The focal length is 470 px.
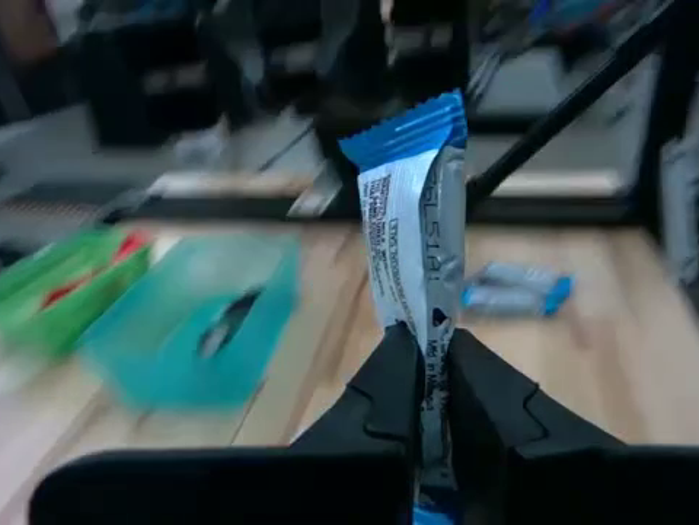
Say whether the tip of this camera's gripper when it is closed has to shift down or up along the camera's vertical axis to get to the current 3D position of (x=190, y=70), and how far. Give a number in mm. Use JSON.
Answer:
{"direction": "up", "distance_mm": 120}

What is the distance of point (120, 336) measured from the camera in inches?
15.92

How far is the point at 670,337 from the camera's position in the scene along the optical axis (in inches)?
14.83

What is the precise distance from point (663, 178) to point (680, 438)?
301 mm

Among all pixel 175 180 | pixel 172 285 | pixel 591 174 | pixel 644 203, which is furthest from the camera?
pixel 175 180

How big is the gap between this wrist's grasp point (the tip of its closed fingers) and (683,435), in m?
0.297

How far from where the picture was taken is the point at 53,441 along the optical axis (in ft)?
1.218

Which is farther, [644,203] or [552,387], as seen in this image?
[644,203]

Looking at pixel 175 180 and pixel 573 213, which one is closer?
pixel 573 213

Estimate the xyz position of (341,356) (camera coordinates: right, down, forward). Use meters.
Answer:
(-0.006, 0.082, 0.413)

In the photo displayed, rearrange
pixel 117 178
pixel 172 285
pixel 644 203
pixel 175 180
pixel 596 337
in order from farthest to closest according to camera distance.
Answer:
pixel 117 178, pixel 175 180, pixel 644 203, pixel 172 285, pixel 596 337

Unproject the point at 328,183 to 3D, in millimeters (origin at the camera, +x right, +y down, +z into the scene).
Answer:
(-30, -117, 705)

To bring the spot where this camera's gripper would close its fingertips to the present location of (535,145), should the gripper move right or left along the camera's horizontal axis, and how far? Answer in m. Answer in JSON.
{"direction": "right", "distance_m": 0.192}

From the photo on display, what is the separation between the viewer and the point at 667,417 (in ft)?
1.019

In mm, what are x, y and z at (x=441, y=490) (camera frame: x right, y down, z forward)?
(18, 44, 88)

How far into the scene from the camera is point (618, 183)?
0.601 meters

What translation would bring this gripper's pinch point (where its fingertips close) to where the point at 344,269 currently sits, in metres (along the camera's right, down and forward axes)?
(-0.024, -0.012, 0.429)

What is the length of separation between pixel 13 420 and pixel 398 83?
1.303 ft

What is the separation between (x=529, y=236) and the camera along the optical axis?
551 millimetres

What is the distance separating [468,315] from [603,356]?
0.398 feet

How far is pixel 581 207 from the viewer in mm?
562

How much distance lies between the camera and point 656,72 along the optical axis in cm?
45.0

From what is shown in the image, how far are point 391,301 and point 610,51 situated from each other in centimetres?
49.7

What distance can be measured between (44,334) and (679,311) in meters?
0.568

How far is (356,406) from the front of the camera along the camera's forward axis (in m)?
0.069

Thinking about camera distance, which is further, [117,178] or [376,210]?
[117,178]

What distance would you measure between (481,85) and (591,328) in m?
0.684
